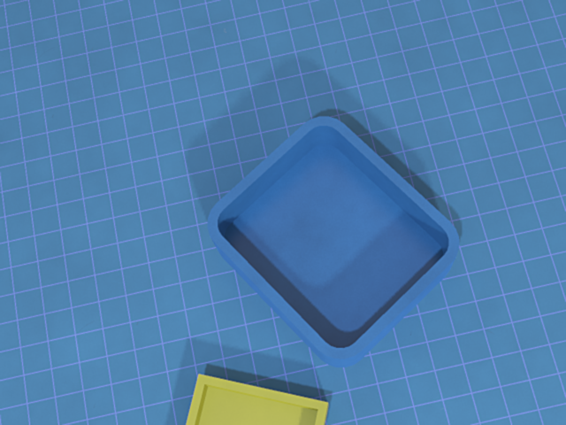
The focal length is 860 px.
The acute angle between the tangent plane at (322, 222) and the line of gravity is 90°.
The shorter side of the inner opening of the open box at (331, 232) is 0.109 m.
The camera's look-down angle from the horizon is 72°.
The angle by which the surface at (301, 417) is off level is 0°.
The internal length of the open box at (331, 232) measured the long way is 0.126 m.
